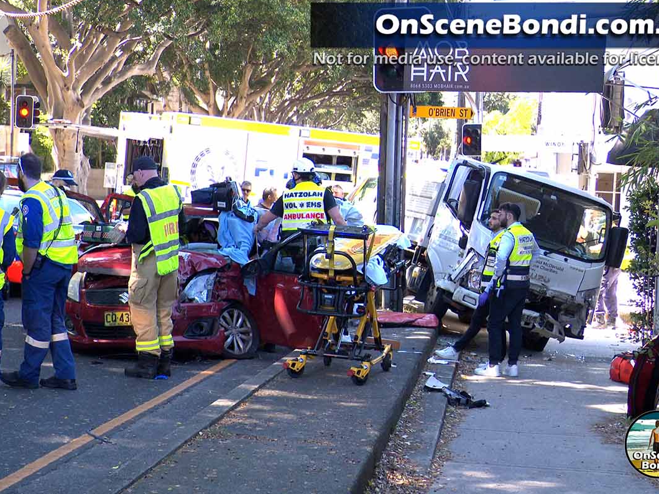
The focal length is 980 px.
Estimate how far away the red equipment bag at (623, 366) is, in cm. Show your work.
Edge pixels: (626, 352), (626, 384)
Actual size ~ 33.3 cm
Size in the image = 384 - 352 = 32 px
Distance from the camera = focal length * actual size / size in the image = 980 * 33.3 / 32 = 1019.8 cm
